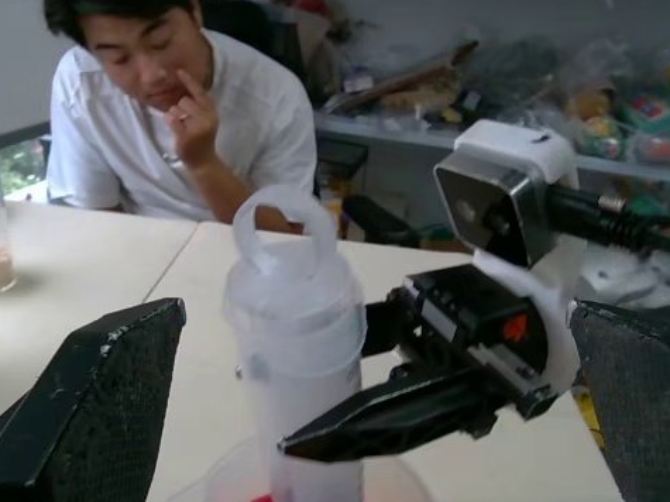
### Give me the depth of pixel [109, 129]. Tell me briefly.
The range from the camera to pixel [109, 129] is 35.4 in.

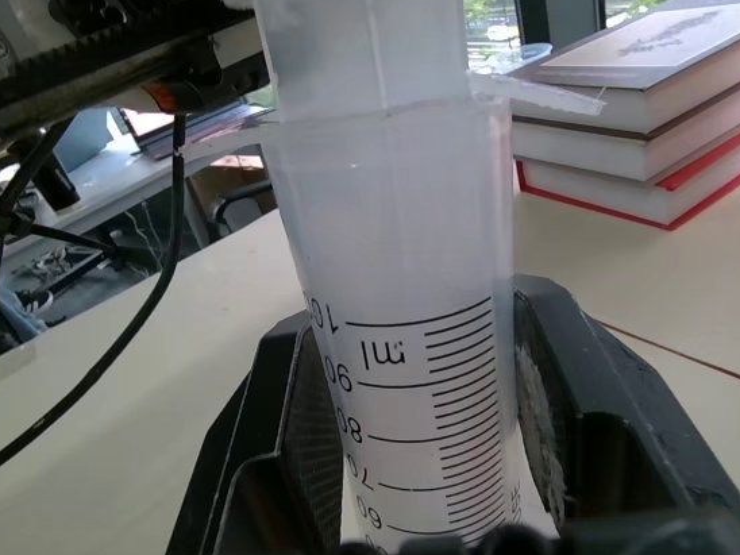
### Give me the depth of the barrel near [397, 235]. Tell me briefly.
The range from the camera to the barrel near [397, 235] is 2.7 in.

